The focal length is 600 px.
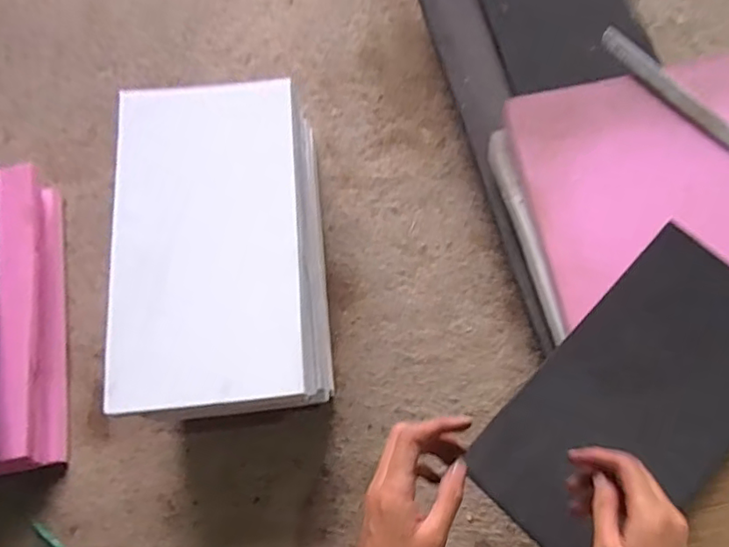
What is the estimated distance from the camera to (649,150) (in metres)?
0.52

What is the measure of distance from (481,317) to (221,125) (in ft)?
0.95

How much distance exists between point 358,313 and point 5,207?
0.35 metres

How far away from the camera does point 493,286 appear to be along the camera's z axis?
0.60 meters

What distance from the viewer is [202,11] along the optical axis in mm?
772

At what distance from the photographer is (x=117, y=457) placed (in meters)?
0.62

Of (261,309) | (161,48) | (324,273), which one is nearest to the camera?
(261,309)

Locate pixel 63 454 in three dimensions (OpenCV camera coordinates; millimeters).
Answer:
(-281, 179, 627)

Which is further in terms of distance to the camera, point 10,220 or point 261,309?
point 10,220

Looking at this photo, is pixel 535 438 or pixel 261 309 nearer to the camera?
pixel 535 438

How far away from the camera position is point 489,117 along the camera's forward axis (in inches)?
23.25

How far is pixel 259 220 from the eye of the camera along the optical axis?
0.54 m

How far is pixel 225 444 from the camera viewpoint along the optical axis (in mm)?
601

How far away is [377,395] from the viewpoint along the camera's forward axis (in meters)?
0.58

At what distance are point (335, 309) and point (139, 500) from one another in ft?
0.83

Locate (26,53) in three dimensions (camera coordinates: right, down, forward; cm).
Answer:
(-36.6, -23.9, 79.7)

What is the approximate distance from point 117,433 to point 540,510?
418 millimetres

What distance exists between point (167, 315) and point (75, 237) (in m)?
0.24

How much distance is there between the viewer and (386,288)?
61.8 centimetres

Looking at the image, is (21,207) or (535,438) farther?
(21,207)

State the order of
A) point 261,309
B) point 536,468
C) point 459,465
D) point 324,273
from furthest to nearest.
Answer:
point 324,273 → point 261,309 → point 536,468 → point 459,465

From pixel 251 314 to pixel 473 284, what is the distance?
221 millimetres

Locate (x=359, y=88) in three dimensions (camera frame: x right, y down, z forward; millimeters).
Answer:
(1, -202, 711)
